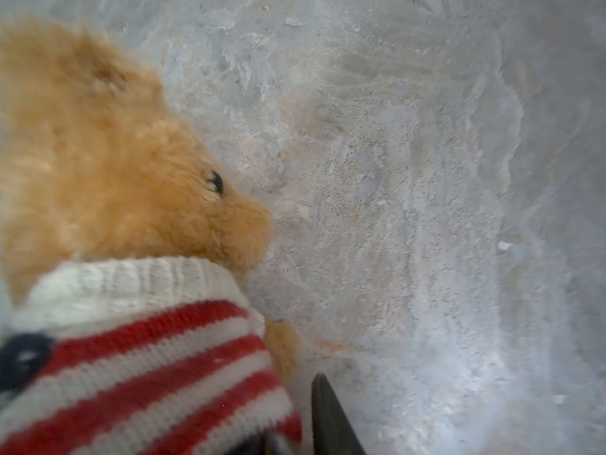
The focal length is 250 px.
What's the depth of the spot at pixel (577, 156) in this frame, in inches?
The range from the camera to the spot at pixel (577, 156) is 7.2 inches.
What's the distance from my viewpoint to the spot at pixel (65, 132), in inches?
The depth of the spot at pixel (65, 132) is 3.2 inches.
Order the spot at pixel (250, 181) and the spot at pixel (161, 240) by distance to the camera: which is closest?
Between the spot at pixel (250, 181) and the spot at pixel (161, 240), the one more in the foreground is the spot at pixel (161, 240).
